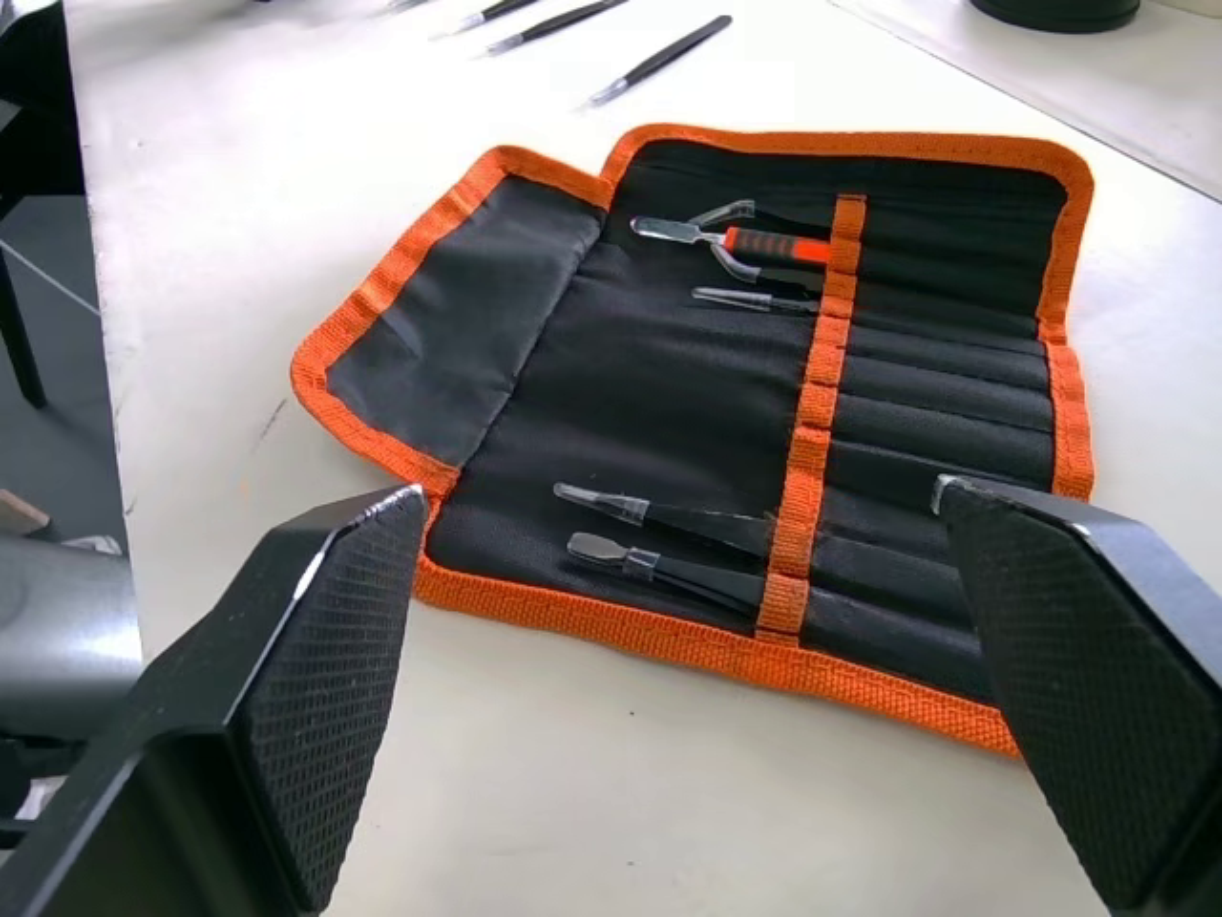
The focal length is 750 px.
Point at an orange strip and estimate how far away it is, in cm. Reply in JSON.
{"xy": [787, 587], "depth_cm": 16.5}
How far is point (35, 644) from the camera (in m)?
0.32
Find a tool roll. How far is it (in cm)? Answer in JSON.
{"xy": [527, 348], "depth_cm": 22.2}
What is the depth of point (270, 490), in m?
0.19
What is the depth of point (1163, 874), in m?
0.06
